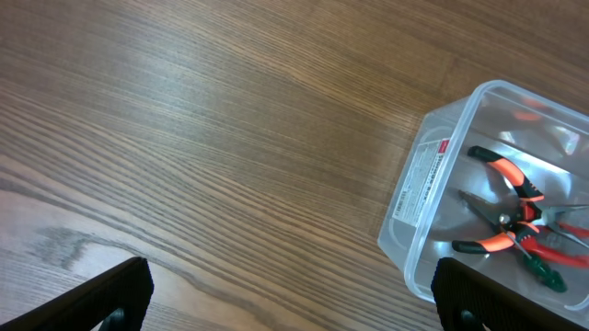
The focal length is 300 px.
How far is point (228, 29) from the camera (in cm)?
30.9
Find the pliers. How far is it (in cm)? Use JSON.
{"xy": [525, 219], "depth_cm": 32.0}
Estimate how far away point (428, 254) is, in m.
0.335
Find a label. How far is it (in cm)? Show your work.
Pixel: (430, 151)
Edges: (404, 221), (434, 140)
Size in pixels = sqrt((434 - 404)^2 + (221 - 140)^2) = 86 px
Real size: about 7.8 cm
Depth = focal length * real size / size in pixels = 300 * 7.8 / 86 = 27.2 cm
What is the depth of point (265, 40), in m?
0.312
